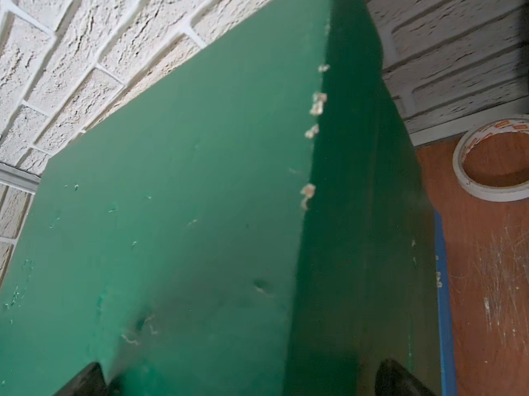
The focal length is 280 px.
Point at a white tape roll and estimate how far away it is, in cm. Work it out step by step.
Location: (528, 124)
Endpoints: (499, 119), (521, 199)
Span in pixels = √((521 − 499)² + (199 − 119)²) = 83 px
True span ≈ 9.2 cm
Depth = focal length × true span ÷ span in pixels = 280 × 9.2 ÷ 83 = 31.0 cm
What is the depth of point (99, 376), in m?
0.084
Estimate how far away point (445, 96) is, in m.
0.361
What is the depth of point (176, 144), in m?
0.117
